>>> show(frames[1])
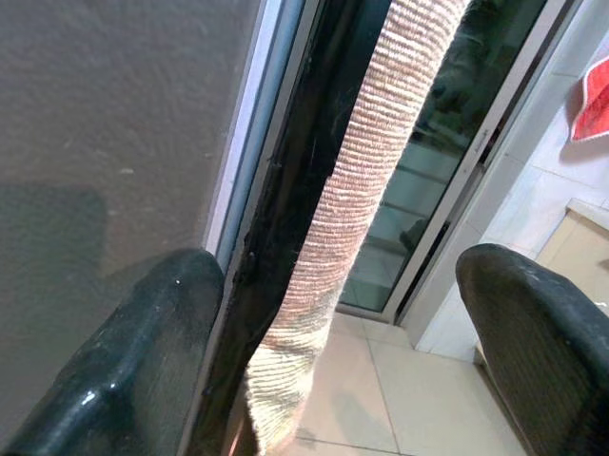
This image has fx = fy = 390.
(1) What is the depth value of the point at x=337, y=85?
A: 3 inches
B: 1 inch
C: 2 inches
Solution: A
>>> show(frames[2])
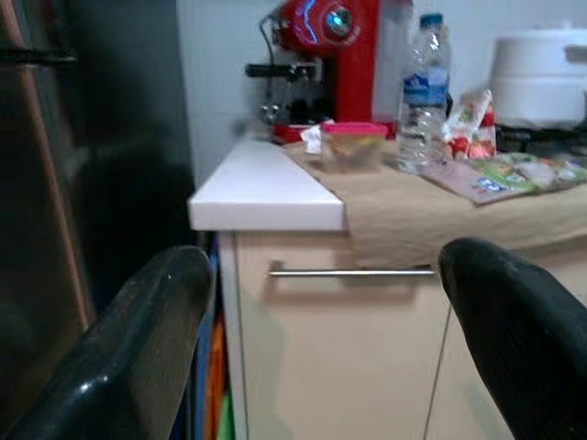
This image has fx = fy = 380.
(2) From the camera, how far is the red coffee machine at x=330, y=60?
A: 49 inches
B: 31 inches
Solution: B
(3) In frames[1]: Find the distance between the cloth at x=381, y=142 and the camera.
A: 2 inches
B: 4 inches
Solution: B
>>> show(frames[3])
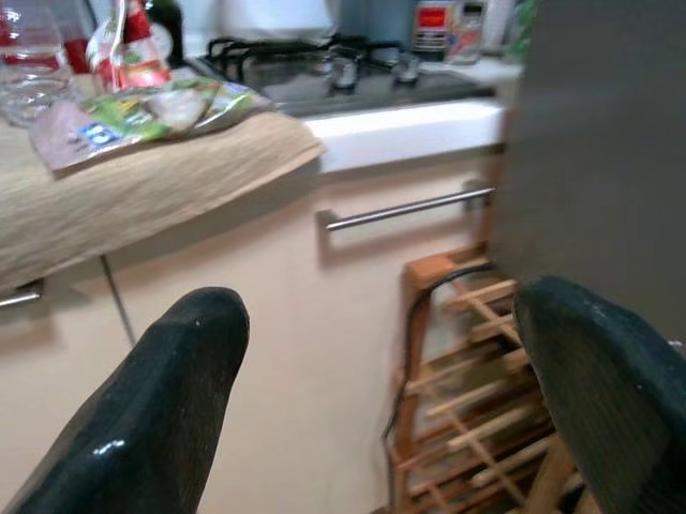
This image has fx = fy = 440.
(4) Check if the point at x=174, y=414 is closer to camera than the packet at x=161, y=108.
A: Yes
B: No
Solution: A
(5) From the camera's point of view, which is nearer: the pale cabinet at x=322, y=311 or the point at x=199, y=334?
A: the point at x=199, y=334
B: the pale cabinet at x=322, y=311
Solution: A
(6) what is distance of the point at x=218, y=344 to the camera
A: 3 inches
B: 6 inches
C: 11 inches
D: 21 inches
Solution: A
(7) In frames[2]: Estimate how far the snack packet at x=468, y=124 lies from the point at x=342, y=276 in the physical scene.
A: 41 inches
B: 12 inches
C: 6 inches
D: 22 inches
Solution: B
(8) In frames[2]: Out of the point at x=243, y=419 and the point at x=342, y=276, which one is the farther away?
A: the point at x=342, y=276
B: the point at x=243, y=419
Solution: B
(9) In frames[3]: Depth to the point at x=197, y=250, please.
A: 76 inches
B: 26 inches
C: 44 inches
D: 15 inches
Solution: D
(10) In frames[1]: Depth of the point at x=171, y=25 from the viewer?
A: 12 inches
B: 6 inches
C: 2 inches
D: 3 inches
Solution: D
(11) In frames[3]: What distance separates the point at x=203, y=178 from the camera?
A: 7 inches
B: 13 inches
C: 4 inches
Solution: B
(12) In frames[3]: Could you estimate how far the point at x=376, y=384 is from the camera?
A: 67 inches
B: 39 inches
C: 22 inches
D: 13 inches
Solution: C
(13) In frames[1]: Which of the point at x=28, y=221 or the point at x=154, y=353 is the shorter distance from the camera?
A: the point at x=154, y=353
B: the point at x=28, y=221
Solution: A
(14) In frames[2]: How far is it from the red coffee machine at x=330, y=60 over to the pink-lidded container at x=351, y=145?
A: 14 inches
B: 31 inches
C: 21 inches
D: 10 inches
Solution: A
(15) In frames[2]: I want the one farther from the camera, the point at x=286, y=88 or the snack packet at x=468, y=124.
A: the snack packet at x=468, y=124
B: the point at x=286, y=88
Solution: B
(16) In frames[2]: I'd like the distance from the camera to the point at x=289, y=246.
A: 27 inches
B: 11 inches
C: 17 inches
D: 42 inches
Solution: C
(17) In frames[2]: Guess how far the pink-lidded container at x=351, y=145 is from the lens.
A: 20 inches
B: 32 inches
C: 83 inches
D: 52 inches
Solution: A
